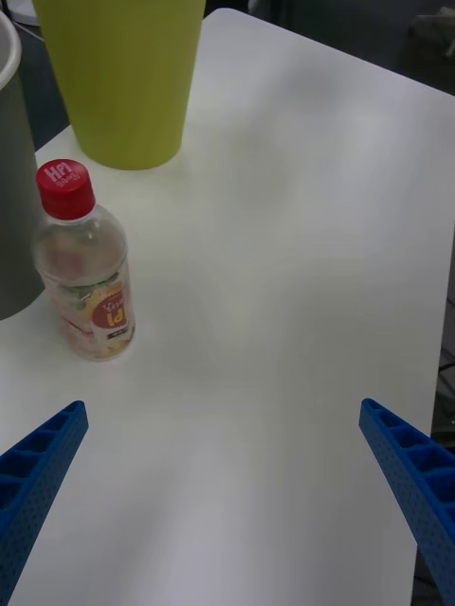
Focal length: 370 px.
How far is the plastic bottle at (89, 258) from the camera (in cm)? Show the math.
True size ≈ 6.1 cm
Edge pixels: (36, 264), (126, 255)
Size in the image = √((126 - 36)² + (264 - 255)²) = 90 px
Distance = focal length · true size / size in the image = 370 · 6.1 / 90 = 25.1 cm
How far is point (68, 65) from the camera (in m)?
0.413
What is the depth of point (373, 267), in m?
0.501
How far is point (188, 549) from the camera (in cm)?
30.6
